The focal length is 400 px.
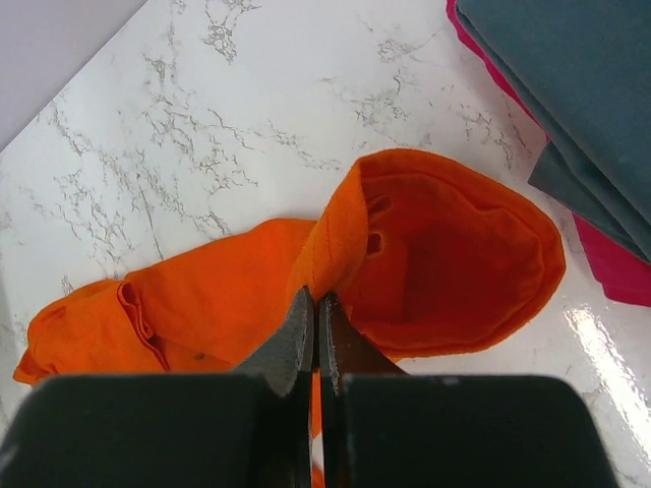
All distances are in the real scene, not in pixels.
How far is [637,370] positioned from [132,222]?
0.428 m

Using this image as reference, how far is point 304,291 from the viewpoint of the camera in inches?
5.51

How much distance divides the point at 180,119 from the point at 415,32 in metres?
0.233

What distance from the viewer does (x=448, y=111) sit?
0.273 m

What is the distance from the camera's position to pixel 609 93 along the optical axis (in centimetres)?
14.7

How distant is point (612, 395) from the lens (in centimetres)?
22.1

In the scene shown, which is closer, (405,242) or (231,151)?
(405,242)

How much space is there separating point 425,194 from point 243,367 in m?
0.132

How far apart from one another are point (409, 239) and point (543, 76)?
9.5 cm

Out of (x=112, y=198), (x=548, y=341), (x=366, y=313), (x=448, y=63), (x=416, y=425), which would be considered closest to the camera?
(x=416, y=425)

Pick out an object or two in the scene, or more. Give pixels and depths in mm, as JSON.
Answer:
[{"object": "orange t-shirt", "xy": [448, 255], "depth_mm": 209}, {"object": "blue-grey t-shirt", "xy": [570, 82], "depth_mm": 153}]

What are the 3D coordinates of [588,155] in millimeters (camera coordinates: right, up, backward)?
(104, 35, -154)

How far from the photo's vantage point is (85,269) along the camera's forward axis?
440mm

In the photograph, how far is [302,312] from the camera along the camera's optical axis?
0.118 metres

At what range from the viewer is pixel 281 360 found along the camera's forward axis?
0.276 ft

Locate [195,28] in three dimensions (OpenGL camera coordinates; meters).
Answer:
(-0.126, 0.213, -0.388)

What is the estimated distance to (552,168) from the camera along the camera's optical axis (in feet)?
0.623

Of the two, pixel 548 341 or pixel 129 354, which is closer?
pixel 548 341
